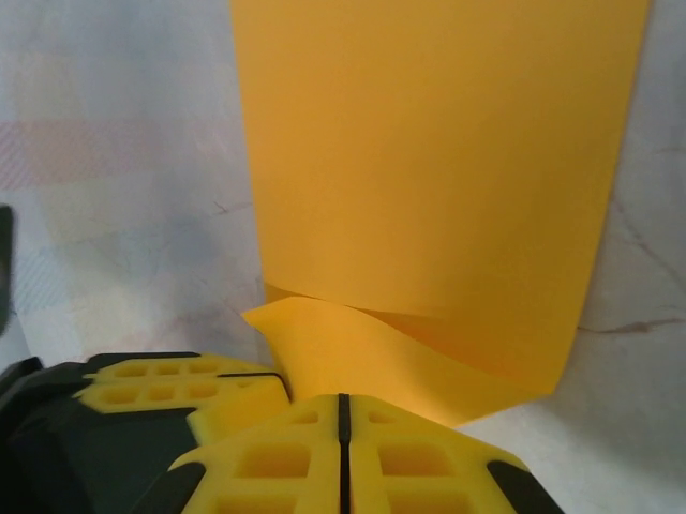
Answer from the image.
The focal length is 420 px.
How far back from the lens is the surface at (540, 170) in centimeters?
about 7.8 cm
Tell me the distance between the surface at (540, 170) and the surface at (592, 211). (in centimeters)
about 1.2 cm
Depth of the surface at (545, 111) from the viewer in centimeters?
about 7.5 cm
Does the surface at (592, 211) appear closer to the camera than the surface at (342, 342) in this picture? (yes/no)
yes
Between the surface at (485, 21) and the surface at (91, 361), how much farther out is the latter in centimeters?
about 7.5 cm
